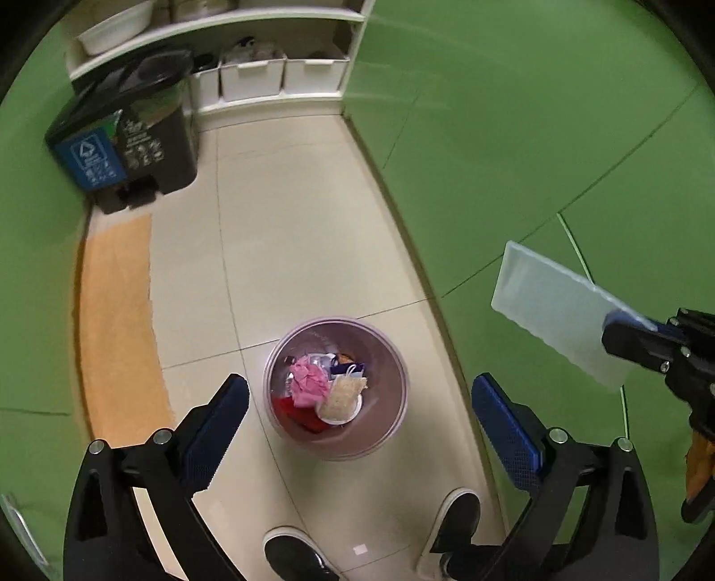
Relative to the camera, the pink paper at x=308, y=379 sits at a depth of 498mm.
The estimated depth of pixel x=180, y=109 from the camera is 413mm.
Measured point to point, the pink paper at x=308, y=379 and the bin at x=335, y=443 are 133mm apart.
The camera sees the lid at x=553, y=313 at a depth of 115mm.
